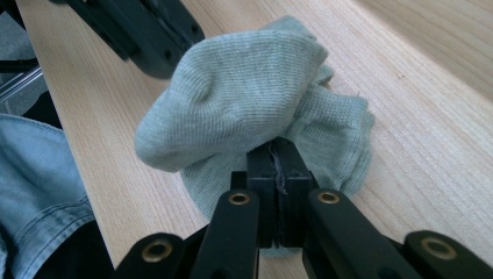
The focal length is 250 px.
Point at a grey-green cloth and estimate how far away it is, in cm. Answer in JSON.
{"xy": [247, 95], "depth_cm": 7.1}
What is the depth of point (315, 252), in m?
0.061
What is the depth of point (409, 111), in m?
0.108
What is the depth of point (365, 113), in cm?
9.7
